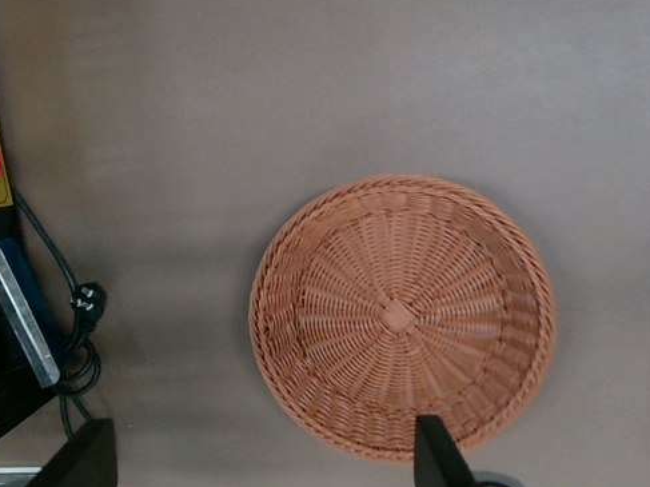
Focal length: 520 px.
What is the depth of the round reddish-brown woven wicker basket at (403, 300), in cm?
49.8
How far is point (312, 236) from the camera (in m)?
0.518
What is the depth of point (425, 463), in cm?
13.4
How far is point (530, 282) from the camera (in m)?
0.482
